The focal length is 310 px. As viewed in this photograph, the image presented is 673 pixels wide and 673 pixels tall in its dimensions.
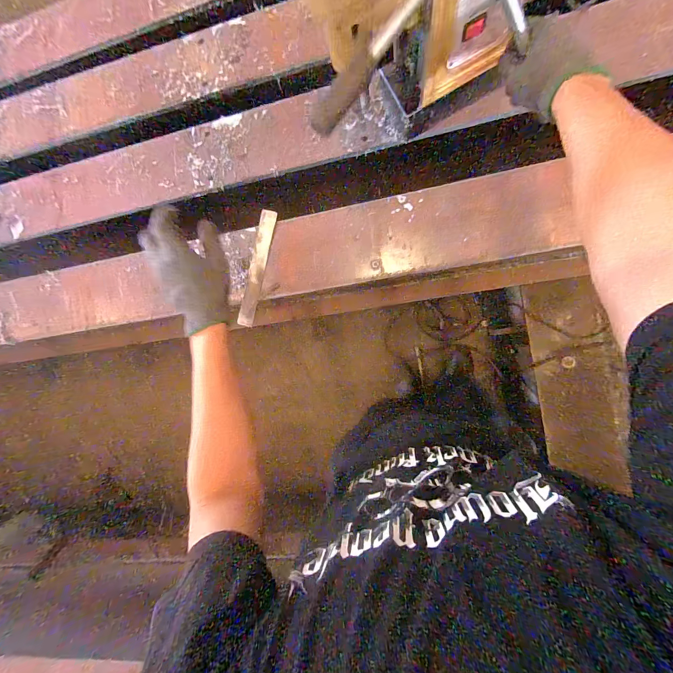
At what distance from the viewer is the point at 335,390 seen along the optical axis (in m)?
0.443

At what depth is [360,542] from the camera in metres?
0.256

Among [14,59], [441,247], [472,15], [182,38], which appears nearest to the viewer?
[472,15]

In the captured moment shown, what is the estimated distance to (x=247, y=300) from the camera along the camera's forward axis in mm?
606

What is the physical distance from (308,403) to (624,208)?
388 millimetres

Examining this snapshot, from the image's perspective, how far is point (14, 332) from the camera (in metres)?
0.757

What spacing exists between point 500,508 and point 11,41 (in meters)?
1.409

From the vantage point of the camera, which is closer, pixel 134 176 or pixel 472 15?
pixel 472 15

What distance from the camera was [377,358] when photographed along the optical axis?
0.460 m

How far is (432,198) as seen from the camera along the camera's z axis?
560 millimetres

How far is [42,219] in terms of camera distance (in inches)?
28.06

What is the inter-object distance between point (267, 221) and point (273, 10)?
46.0 centimetres

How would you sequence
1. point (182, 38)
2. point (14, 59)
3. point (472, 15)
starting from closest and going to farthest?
point (472, 15) → point (182, 38) → point (14, 59)

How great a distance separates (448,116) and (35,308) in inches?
39.64

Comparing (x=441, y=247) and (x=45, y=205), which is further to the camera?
(x=45, y=205)

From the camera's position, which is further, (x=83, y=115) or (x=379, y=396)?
(x=83, y=115)

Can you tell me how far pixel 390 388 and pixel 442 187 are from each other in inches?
14.89

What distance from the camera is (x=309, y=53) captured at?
2.077 feet

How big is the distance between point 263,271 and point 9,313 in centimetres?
67.0

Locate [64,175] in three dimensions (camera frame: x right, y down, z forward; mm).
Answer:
(-642, -379, 726)

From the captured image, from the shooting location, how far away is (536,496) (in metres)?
0.237

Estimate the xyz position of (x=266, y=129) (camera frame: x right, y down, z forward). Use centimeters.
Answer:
(-14.2, -42.2, 62.7)

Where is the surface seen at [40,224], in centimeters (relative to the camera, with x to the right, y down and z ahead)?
(-68.5, -26.0, 71.1)
